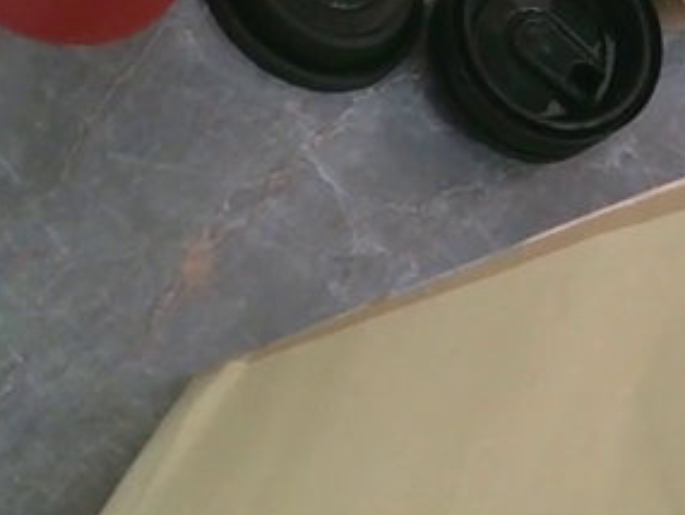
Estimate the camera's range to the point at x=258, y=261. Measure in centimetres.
Roughly 34.8 cm.
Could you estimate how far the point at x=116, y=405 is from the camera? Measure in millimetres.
Somewhere near 318 mm.
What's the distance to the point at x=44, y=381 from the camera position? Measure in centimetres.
I'd say 31.1 cm.
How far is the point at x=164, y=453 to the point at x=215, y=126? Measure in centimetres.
Around 12.6 cm, point to point.
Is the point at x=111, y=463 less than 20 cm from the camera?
Nope.
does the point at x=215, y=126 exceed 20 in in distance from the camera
Nope.
